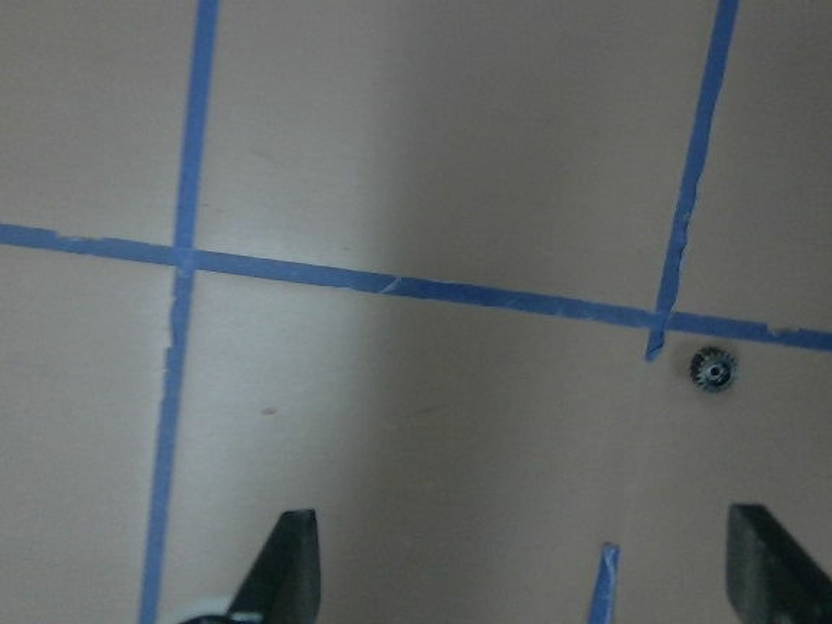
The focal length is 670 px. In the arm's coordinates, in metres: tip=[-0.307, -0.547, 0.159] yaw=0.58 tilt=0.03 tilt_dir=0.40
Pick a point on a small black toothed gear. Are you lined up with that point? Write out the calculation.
Small black toothed gear: at (714, 367)
Spot straight below the gripper: (483, 350)
Gap right in the picture ≈ 0.116 m
Gap up in the picture ≈ -0.010 m
Picture right, in the arm's axes = (cos(yaw), sin(yaw)) = (cos(0.58), sin(0.58)) = (0.836, 0.548)
Picture up, in the arm's axes = (-sin(yaw), cos(yaw)) = (-0.548, 0.836)
Move = gap right × picture right + gap up × picture up = 0.116 × (0.836, 0.548) + (-0.010) × (-0.548, 0.836) = (0.102, 0.055) m
Target = tip + move = (-0.307, -0.547) + (0.102, 0.055) = (-0.205, -0.492) m
Length of the move = √(0.102² + 0.055²) = 0.116 m
Lined up (within 0.02 m)? 0.116 ≥ 0.02, so no
